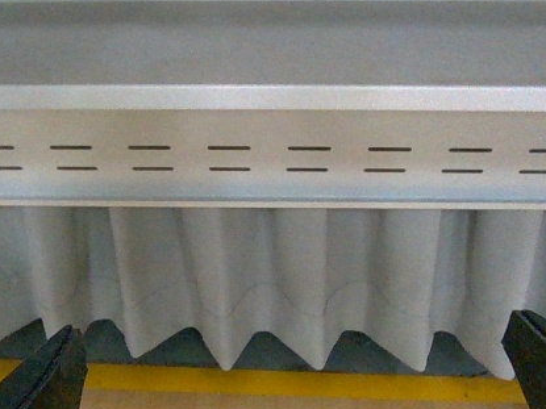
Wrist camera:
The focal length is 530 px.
1. What's the depth of point (129, 250) in this frame? A rough figure will do.
0.73m
2. please estimate depth for point (157, 91)
A rough figure will do.
0.40m
3. What's the camera depth reading for point (132, 276)? A rough figure will do.
0.74m
